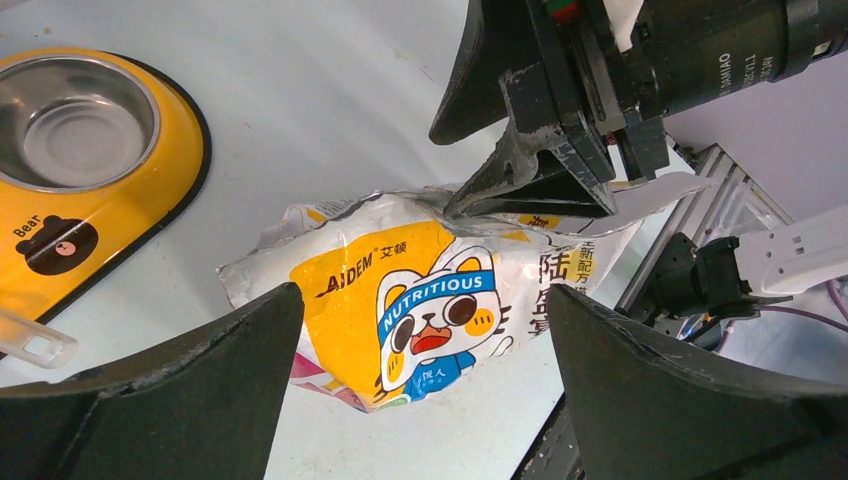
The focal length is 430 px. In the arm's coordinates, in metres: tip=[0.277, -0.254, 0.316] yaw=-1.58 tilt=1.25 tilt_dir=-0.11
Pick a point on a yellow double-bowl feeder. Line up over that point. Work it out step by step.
Yellow double-bowl feeder: at (104, 132)
Where the gripper would land: (368, 332)
Gap right in the picture ~ -0.237 m
Gap up in the picture ~ 0.213 m
Picture right, in the arm's axes = (cos(yaw), sin(yaw)) = (cos(-1.58), sin(-1.58)) = (-0.009, -1.000)
Picture up, in the arm's axes = (-sin(yaw), cos(yaw)) = (1.000, -0.009)
Move = gap right * picture right + gap up * picture up = -0.237 * (-0.009, -1.000) + 0.213 * (1.000, -0.009) = (0.215, 0.235) m
Target = tip + move = (0.277, -0.254) + (0.215, 0.235) = (0.492, -0.019) m
Distance to move = sqrt(0.215**2 + 0.235**2) = 0.319 m
Lined up already (within 0.02 m)? 0.319 >= 0.02, so no
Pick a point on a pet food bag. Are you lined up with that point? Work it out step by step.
Pet food bag: at (425, 285)
Where the gripper would land: (368, 332)
Gap right in the picture ~ 0.037 m
Gap up in the picture ~ 0.032 m
Picture right, in the arm's axes = (cos(yaw), sin(yaw)) = (cos(-1.58), sin(-1.58)) = (-0.009, -1.000)
Picture up, in the arm's axes = (-sin(yaw), cos(yaw)) = (1.000, -0.009)
Move = gap right * picture right + gap up * picture up = 0.037 * (-0.009, -1.000) + 0.032 * (1.000, -0.009) = (0.032, -0.037) m
Target = tip + move = (0.277, -0.254) + (0.032, -0.037) = (0.309, -0.291) m
Distance to move = sqrt(0.032**2 + (-0.037)**2) = 0.049 m
Lined up (within 0.02 m)? 0.049 >= 0.02, so no
